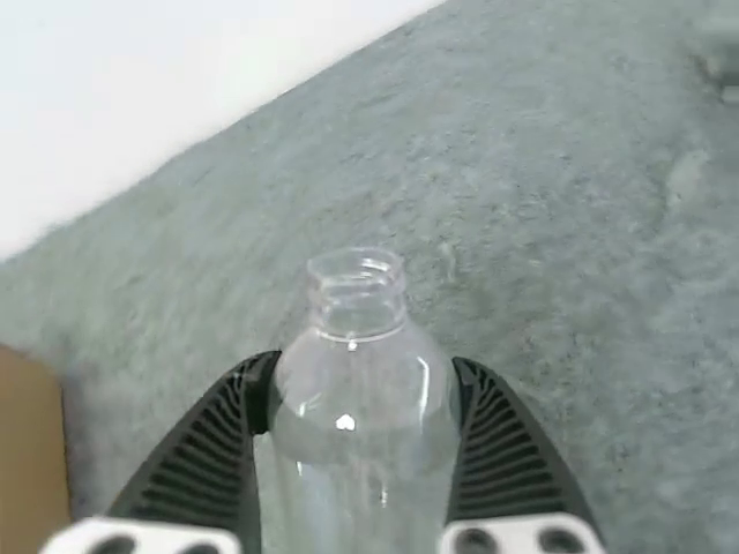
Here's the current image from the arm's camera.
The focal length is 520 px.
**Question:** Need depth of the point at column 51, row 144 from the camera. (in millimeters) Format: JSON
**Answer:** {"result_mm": 401}

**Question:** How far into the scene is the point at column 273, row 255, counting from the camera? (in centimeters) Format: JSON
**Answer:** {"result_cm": 37.2}

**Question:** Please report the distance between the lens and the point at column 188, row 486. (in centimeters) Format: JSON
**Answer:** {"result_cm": 8.7}

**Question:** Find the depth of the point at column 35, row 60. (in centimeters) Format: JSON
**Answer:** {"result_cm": 36.1}

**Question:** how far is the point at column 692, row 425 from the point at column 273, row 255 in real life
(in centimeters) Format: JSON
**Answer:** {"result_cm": 27.1}

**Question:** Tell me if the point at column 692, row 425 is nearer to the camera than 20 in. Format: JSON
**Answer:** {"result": true}

